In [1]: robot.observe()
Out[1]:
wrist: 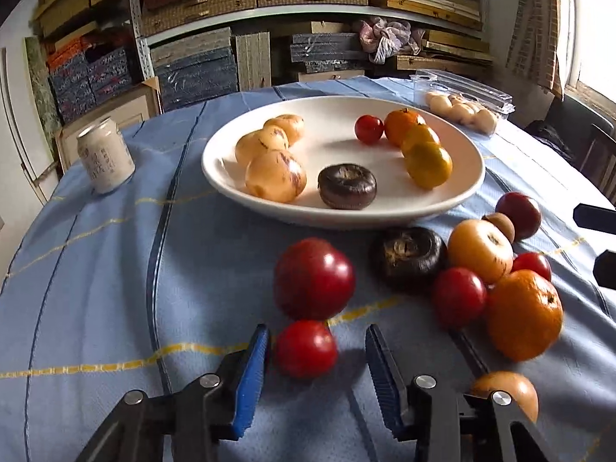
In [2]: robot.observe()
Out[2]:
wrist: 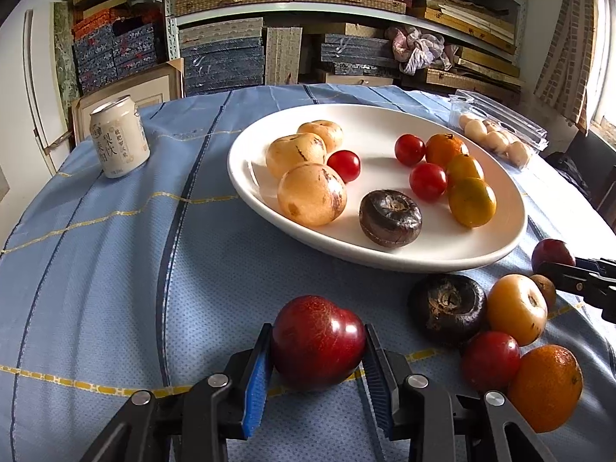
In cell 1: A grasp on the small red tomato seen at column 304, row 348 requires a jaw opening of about 0.03 m.
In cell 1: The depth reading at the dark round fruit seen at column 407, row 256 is 0.14 m.
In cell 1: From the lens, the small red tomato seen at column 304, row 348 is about 0.10 m away.
